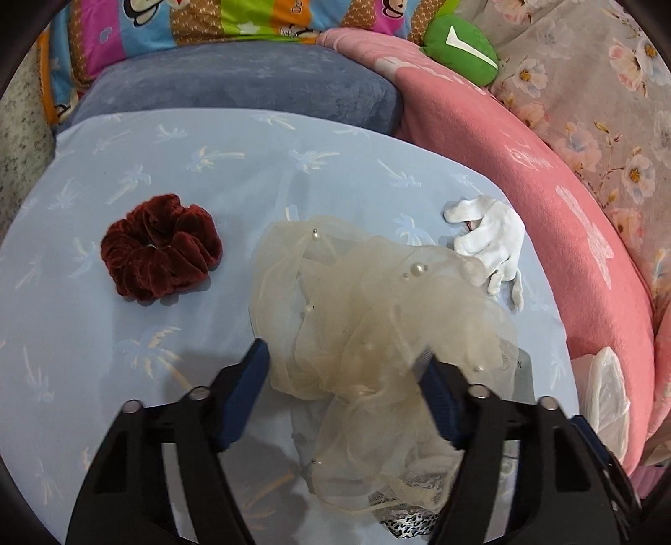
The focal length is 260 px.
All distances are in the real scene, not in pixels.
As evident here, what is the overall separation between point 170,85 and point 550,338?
619 mm

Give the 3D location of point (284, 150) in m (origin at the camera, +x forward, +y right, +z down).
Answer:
(0.217, -0.053, -0.115)

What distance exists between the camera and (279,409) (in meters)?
0.117

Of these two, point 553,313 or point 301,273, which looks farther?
point 553,313

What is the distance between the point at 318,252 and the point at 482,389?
121 mm

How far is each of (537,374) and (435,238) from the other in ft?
0.544

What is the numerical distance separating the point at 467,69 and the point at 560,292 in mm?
933

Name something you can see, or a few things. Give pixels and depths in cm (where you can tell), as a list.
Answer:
- light blue table [125, 176]
- dark red scrunchie [159, 251]: 11.0 cm
- blue cushion [235, 84]: 31.5 cm

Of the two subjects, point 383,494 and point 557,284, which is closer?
point 383,494

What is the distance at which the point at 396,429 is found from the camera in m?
0.097

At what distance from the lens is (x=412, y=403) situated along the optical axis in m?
0.097

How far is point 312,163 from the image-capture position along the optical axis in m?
0.216

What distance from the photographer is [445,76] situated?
52.7 cm

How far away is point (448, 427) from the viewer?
6.6cm

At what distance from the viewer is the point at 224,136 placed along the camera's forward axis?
209mm

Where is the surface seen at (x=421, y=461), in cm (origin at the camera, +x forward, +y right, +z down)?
(9.5, 3.8, 8.9)

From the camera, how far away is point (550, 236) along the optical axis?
31.2 cm

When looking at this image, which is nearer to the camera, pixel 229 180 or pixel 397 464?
pixel 397 464
